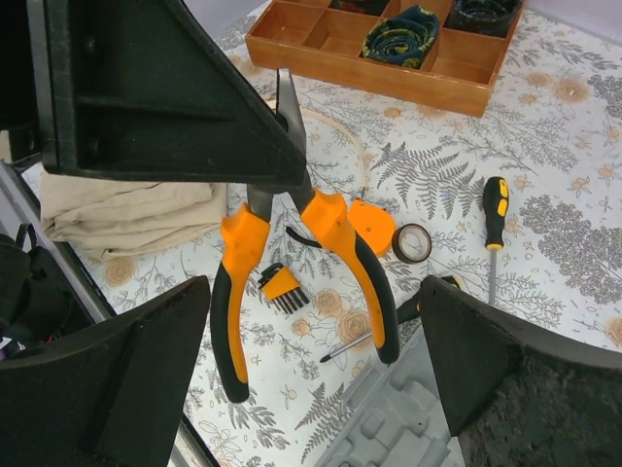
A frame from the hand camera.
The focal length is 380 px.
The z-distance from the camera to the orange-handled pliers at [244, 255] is 161 mm.
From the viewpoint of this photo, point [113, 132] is 125 mm away.
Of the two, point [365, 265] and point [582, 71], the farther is point [582, 71].
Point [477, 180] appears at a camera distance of 442 mm.
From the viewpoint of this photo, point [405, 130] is 488 mm away.
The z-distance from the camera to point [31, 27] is 100 mm.
